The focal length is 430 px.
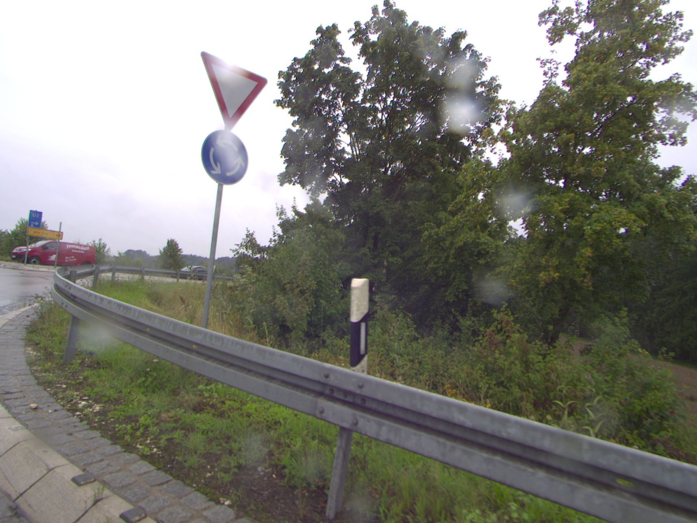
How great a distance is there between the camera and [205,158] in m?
4.72

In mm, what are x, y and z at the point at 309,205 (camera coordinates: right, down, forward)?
(-1113, -1521, 12070)

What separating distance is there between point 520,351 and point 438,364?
4.65ft

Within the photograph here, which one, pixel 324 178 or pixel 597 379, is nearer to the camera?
pixel 597 379

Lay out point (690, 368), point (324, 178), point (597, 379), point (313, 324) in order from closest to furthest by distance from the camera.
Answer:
point (597, 379), point (313, 324), point (324, 178), point (690, 368)

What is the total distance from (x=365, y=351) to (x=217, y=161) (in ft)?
14.4

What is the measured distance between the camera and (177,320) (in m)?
10.8

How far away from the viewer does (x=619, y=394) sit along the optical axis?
5.97 m

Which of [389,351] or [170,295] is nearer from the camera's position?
[389,351]

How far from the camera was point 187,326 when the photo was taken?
31.3 ft

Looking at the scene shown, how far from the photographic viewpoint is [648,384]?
18.8 ft

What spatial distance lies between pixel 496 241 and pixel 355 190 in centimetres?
535

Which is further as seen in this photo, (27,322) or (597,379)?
(27,322)

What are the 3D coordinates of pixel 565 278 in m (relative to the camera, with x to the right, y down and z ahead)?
(3.80, 0.29, 7.69)

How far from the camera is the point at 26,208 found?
76.2 ft

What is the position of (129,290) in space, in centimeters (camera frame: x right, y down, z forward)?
(-727, 94, 1399)

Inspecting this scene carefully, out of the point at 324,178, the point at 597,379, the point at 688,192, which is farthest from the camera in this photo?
the point at 324,178

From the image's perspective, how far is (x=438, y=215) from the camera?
14638mm

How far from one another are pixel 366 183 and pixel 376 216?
1229 mm

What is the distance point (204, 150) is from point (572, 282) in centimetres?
707

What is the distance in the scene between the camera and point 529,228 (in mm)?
8435

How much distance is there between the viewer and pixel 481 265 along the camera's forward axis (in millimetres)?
12972

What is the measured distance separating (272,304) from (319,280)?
1.11m
